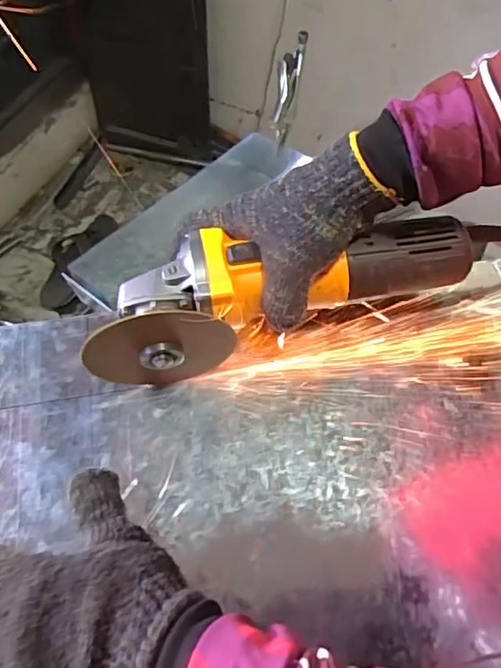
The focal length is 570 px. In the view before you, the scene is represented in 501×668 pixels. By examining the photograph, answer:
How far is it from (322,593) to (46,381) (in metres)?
0.248

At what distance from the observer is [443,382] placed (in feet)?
1.483

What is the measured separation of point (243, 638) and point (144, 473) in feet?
0.483

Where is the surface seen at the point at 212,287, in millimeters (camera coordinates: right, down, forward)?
(-25, -33, 388)

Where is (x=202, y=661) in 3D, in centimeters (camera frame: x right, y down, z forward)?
(-2.3, 15.6, 28.8)

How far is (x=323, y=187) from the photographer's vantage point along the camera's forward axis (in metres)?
0.364

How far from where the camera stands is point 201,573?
380 mm

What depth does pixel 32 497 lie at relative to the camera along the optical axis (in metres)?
0.401

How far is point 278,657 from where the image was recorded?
0.935ft

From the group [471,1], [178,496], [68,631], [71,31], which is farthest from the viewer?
[71,31]

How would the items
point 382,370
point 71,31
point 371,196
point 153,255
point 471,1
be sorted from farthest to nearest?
point 71,31
point 471,1
point 153,255
point 382,370
point 371,196

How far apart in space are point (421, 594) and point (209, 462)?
0.541ft

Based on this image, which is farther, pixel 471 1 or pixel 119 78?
pixel 119 78

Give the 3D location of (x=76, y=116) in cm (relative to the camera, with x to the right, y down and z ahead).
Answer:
(-49.1, -61.9, 158.3)

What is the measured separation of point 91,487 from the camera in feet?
1.262

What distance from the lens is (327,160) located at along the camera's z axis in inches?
14.51

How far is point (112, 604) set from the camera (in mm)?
325

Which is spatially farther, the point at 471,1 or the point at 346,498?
the point at 471,1

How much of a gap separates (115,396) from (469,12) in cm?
114.9

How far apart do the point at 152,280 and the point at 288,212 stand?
10.7 cm

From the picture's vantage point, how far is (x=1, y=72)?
1.401m

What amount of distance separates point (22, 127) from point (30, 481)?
1335 millimetres

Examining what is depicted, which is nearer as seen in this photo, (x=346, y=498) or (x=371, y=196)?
(x=371, y=196)
